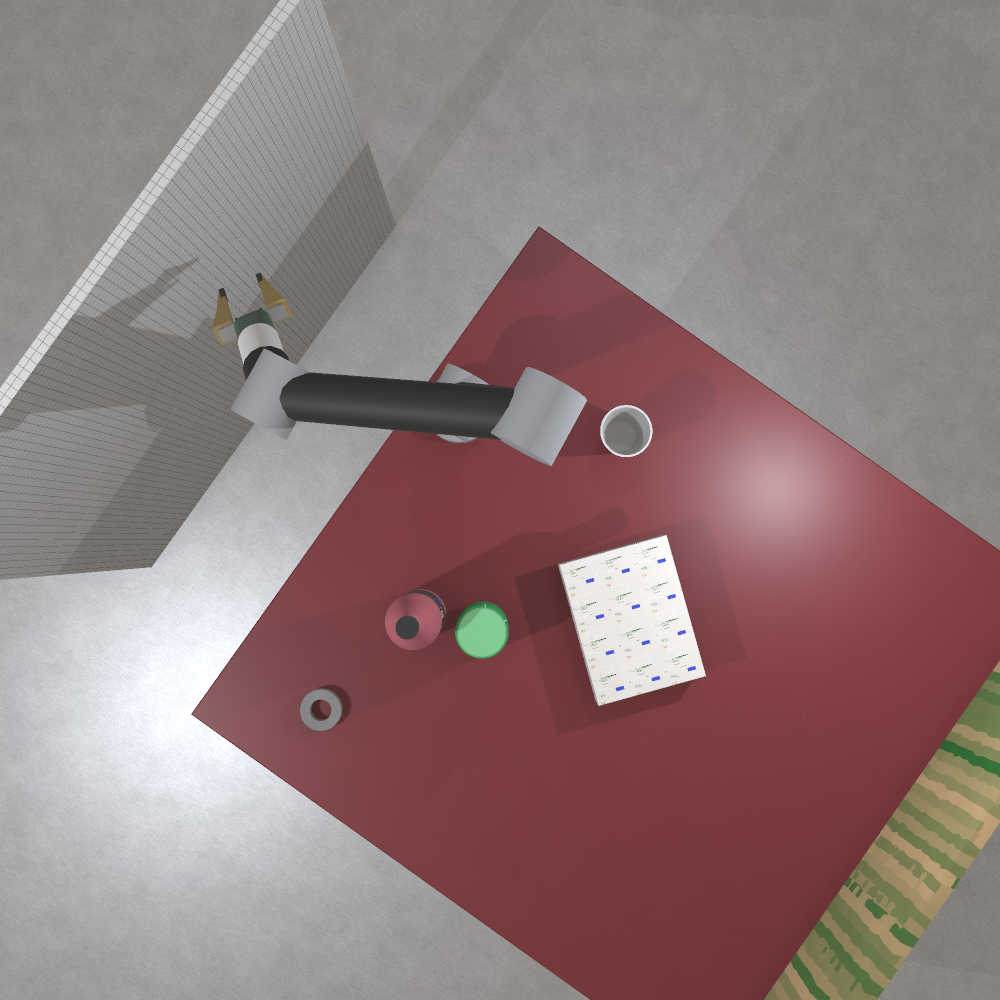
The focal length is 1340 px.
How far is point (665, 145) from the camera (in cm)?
294.9
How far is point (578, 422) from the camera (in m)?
2.008
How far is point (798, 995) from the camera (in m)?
1.883
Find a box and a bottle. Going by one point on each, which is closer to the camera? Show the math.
Box: at (631, 620), depth ~ 193.6 cm
Bottle: at (415, 619), depth ~ 170.1 cm
Comparison: 170.1 < 193.6
Answer: bottle
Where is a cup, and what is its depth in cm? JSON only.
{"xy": [626, 431], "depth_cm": 200.4}
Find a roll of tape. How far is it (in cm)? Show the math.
Location: (309, 715)
Edge pixels: (306, 724), (335, 694)
Size in pixels = sqrt((335 - 306)**2 + (724 - 694)**2) = 42 px
Physical size ~ 6.2 cm
Depth = focal length * physical size / size in pixels = 1340 * 6.2 / 42 = 197.8 cm
